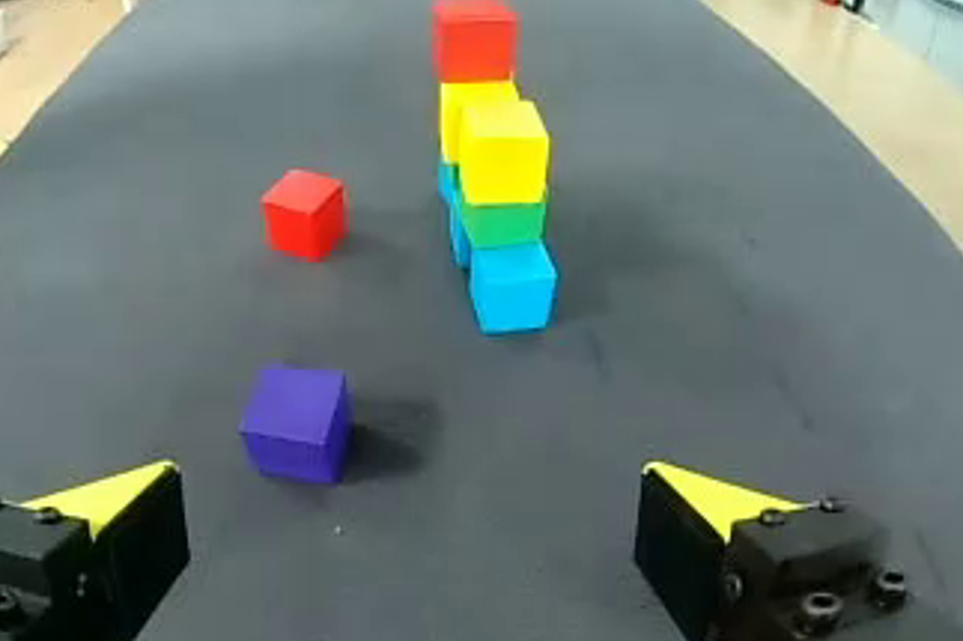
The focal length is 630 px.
Q1. Consider the red cube located at (x=305, y=207). Is the blue cube located at (x=517, y=275) to its right or its left in the image? Format: JSON
A1. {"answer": "right"}

Q2. with the purple cube located at (x=299, y=406) as reference, is the yellow cube located at (x=505, y=138) up or down in the image
Format: JSON
A2. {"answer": "up"}

Q3. To bring the yellow cube located at (x=505, y=138) to the purple cube located at (x=299, y=406), is the motion to the right or to the left in the image? Format: JSON
A3. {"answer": "left"}

Q4. The blue cube located at (x=517, y=275) is the goal: which vertical direction on screen gets the purple cube located at (x=299, y=406) there? Format: JSON
A4. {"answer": "up"}

Q5. I need to know whether the yellow cube located at (x=505, y=138) is too wide for fingers that open to 1 centimeter. Is it? Format: JSON
A5. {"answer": true}

Q6. in the photo, does the red cube located at (x=305, y=207) have to go down or up to get to the purple cube located at (x=299, y=406)? Format: JSON
A6. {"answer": "down"}

Q7. Would the robot find the red cube located at (x=305, y=207) narrow enough for its fingers, which open to 2.4 centimeters? Format: JSON
A7. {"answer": false}

Q8. Does the blue cube located at (x=517, y=275) measure less than 6 centimeters in width? Format: JSON
A8. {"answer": true}

